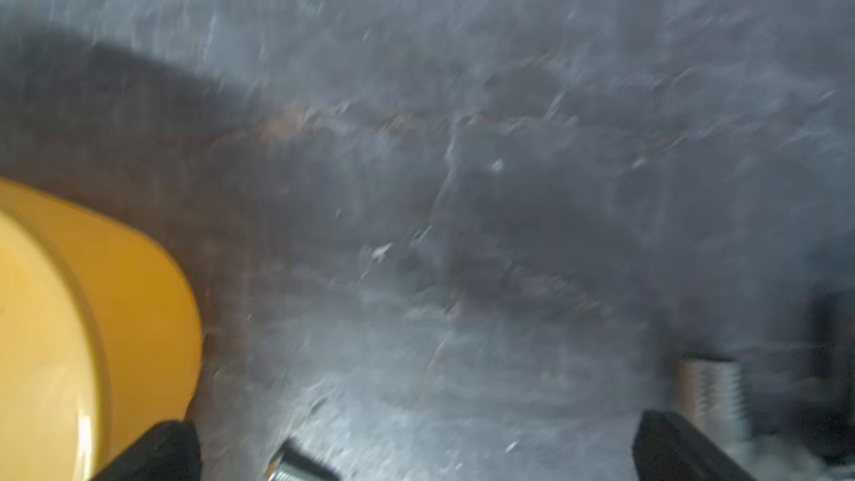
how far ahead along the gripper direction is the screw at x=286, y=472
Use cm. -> 4.4 centimeters
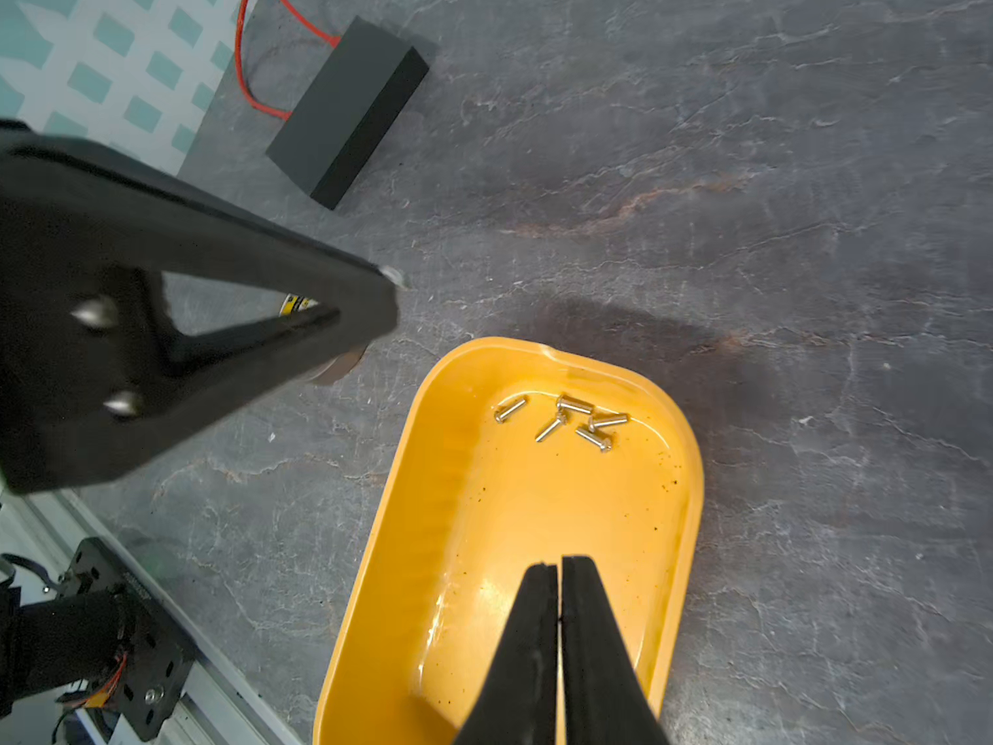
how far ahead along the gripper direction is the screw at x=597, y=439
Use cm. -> 15.5 centimeters
